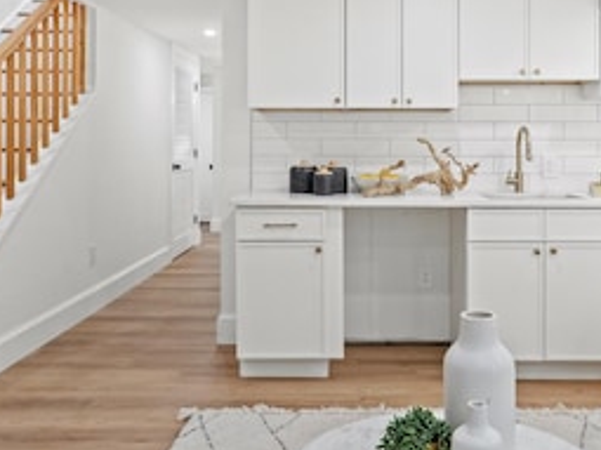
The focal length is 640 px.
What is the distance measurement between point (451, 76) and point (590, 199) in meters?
1.06

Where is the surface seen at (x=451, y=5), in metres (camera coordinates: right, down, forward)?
(0.90, -1.29, 3.63)

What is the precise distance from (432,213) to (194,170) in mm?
4684

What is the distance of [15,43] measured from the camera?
3.95 meters

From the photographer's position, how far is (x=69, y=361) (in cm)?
399

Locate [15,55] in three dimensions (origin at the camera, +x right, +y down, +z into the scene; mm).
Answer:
(-1695, -1038, 3992)

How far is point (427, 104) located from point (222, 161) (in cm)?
137

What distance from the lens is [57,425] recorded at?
3.09 meters

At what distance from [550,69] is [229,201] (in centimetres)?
210

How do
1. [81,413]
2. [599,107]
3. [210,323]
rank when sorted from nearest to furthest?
[81,413] < [599,107] < [210,323]

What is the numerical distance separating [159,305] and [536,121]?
126 inches

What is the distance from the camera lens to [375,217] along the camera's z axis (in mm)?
4113

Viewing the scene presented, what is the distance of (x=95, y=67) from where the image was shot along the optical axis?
5.00 m

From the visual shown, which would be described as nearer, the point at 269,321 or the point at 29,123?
the point at 269,321

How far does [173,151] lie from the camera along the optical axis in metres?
6.94

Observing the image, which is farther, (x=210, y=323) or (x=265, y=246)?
(x=210, y=323)

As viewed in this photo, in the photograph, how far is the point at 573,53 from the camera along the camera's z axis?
3.58 meters

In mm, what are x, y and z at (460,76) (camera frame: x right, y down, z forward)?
(957, -884, 3678)

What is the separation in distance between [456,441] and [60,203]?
3.71m

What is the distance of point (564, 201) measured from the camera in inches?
132

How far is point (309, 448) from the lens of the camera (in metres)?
1.75

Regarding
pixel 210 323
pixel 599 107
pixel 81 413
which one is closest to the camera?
pixel 81 413
